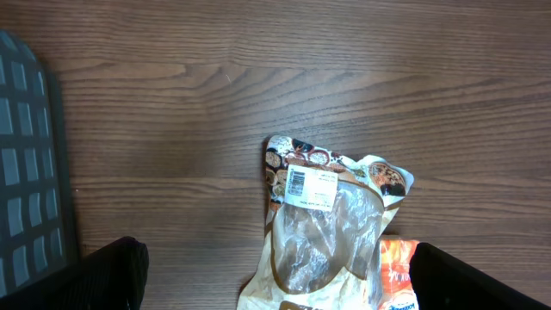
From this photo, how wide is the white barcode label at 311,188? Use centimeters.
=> 4.9
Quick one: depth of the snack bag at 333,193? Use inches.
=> 10.7
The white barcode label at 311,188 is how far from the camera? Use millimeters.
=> 271
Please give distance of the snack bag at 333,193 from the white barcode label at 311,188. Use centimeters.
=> 2.2
